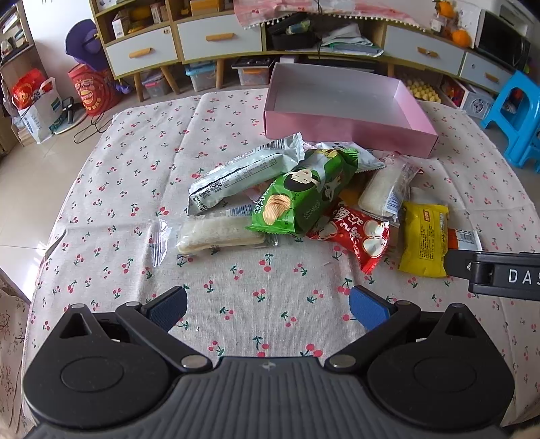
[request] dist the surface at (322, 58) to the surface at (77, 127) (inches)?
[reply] 55.1 in
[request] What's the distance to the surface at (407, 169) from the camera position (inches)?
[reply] 9.8 in
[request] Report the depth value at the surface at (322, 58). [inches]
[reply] 36.1 in
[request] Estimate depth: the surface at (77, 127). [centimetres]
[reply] 109.0 cm
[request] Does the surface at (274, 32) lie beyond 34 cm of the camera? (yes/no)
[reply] Yes
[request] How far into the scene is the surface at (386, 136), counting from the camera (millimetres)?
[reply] 294 mm
